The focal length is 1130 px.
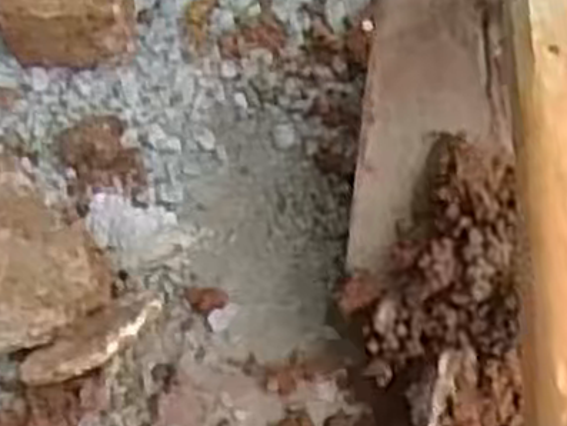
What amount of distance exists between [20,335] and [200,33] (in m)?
0.31

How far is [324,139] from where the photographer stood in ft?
2.95

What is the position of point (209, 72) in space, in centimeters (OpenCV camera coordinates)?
(-6.0, -11.4, 90.9)

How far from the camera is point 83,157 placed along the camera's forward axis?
2.747 ft

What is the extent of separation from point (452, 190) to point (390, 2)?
0.413 feet

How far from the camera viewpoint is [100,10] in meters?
0.82

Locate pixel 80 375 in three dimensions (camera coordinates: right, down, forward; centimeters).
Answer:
(-13.6, 10.9, 75.3)

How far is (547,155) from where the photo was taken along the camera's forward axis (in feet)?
1.80

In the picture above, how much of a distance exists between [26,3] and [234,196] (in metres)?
0.21

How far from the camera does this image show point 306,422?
0.81 meters

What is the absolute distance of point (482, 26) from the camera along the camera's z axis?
72.4 cm

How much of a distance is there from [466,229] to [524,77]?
16.9 cm

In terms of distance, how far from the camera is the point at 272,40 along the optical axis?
92.2 cm

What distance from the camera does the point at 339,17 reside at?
36.43 inches

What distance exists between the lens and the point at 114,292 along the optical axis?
810 mm

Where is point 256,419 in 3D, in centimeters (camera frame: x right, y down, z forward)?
(-2.0, 14.7, 80.7)
